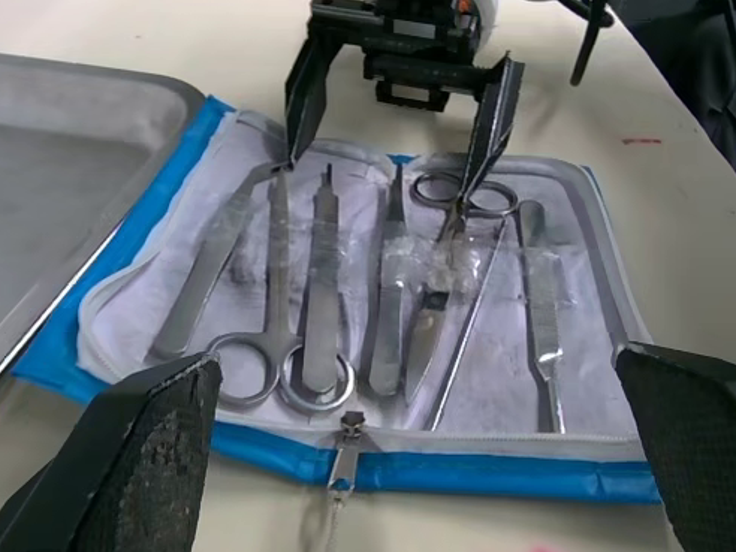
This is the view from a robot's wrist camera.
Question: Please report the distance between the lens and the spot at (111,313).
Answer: 18.0 centimetres.

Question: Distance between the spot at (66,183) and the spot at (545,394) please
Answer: 22.4 centimetres.

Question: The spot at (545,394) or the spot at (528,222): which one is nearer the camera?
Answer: The spot at (545,394).

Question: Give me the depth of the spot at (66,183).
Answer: 26.8 centimetres.

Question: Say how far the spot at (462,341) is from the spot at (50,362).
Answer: 12.3 centimetres.

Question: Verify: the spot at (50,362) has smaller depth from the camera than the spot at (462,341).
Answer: Yes.

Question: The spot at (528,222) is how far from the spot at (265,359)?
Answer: 12.2 centimetres.

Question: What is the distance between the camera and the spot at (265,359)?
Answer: 18.1 centimetres.

